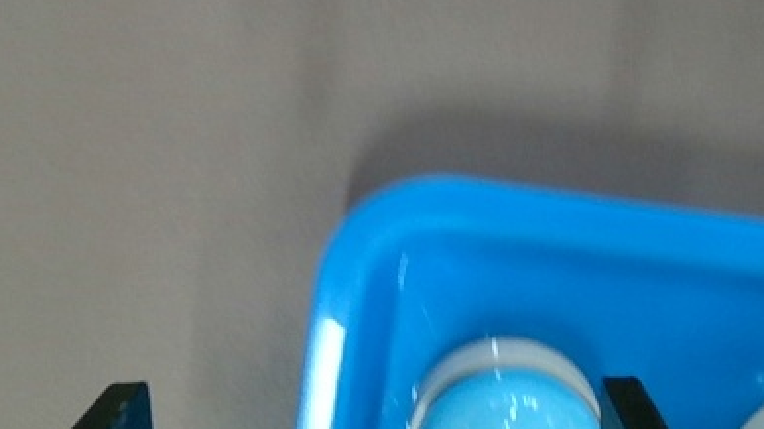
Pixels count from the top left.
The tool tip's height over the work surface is 84 millimeters.
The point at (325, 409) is 36 millimeters above the work surface.
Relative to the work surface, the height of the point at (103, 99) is 0 millimeters.
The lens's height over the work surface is 237 millimeters.
